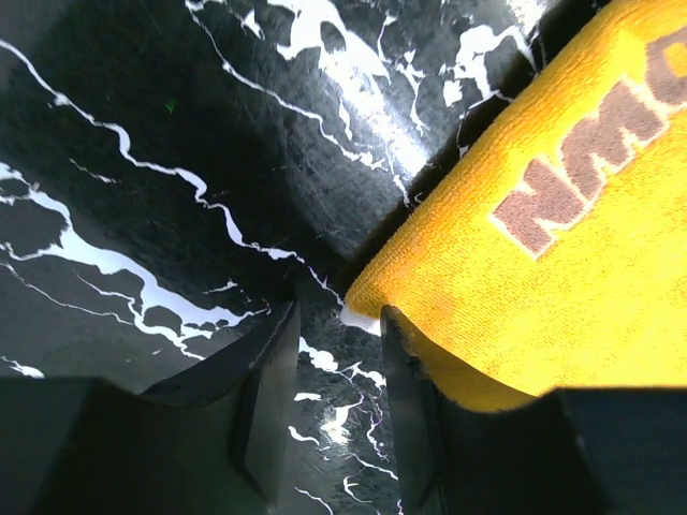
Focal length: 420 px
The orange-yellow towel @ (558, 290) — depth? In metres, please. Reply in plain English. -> 0.169 metres, roughly.
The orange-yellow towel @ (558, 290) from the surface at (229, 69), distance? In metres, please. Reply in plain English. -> My estimate is 0.146 metres.
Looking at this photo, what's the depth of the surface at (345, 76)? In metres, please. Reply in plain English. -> 0.124 metres or so.
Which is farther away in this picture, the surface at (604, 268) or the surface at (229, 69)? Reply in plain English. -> The surface at (604, 268), by depth.
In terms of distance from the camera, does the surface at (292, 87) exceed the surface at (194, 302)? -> no
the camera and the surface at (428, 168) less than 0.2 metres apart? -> yes
